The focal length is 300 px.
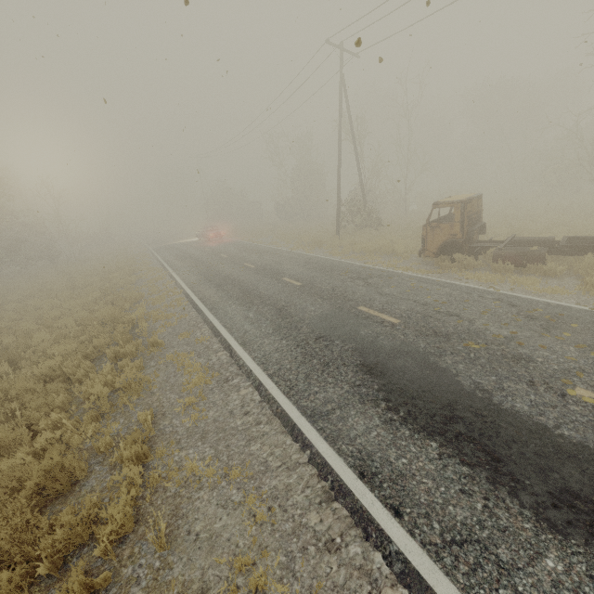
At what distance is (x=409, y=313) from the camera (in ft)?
25.9

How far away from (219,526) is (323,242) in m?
17.1

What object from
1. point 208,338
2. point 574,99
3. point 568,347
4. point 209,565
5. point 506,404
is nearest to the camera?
point 209,565

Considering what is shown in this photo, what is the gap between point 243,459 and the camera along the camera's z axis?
4566 millimetres

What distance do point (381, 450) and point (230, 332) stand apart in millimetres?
5610

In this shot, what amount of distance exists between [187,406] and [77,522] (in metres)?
2.29

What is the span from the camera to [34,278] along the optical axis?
2230 cm

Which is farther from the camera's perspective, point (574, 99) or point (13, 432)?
point (574, 99)

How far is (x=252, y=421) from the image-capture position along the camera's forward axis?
17.4ft

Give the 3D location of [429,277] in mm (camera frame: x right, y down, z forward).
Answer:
(4738, -682, 10641)

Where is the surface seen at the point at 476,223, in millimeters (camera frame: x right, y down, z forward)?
(7450, -3061, 12320)

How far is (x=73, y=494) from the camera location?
4.48 metres

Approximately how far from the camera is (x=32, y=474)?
4215 millimetres

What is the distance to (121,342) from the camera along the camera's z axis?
8.61 m

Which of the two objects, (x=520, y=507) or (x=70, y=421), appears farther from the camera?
(x=70, y=421)

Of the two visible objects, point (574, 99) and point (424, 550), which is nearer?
point (424, 550)

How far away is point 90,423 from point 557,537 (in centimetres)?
718

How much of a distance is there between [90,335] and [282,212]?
31.8 meters

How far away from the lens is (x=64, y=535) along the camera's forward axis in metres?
3.57

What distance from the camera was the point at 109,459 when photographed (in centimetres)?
482

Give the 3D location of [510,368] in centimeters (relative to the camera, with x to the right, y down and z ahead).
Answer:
(375, 126, 520)

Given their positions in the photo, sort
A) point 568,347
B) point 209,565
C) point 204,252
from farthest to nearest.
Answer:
point 204,252, point 568,347, point 209,565
